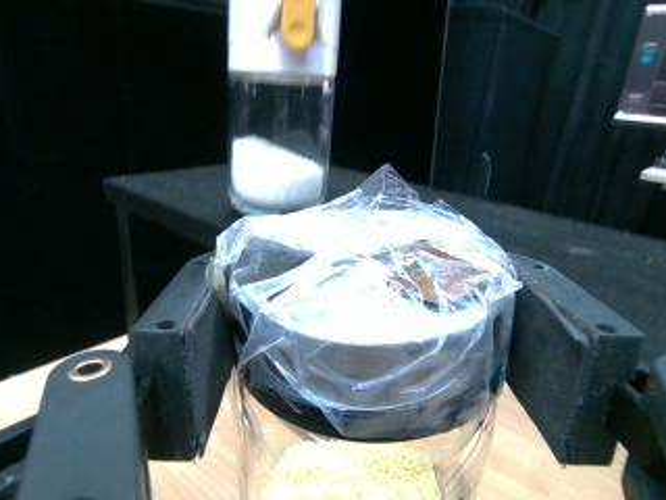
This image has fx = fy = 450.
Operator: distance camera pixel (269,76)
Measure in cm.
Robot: 22.7 cm
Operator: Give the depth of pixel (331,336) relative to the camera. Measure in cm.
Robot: 5.8 cm
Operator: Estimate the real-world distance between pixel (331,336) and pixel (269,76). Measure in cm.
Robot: 19.9 cm
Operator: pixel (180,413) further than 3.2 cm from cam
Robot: yes
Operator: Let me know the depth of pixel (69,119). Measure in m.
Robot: 1.000 m
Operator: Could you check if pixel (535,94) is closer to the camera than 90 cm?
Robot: no
